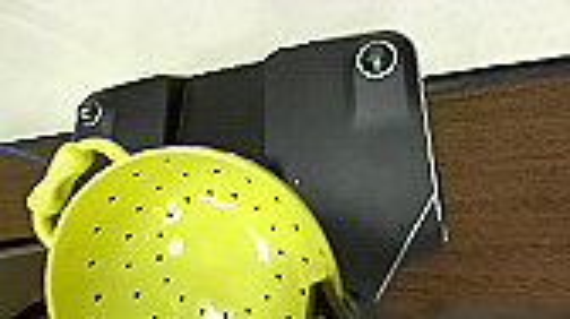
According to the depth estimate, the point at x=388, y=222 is 0.39 m from the camera.
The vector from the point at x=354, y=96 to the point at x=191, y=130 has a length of 0.30 m.
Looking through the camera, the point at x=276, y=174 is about 0.45 m away.
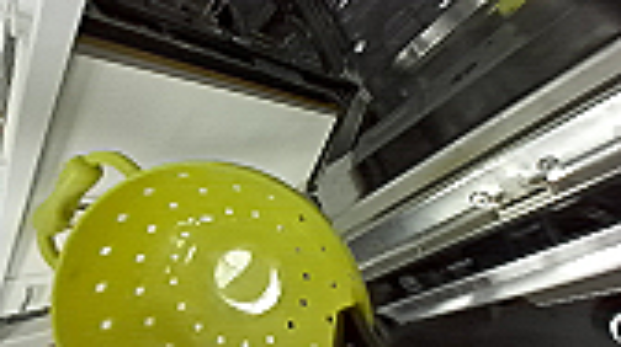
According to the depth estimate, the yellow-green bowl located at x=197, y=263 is 0.19 m from the camera.
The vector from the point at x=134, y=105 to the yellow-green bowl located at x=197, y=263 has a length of 0.37 m.
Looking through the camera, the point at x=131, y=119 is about 0.49 m away.
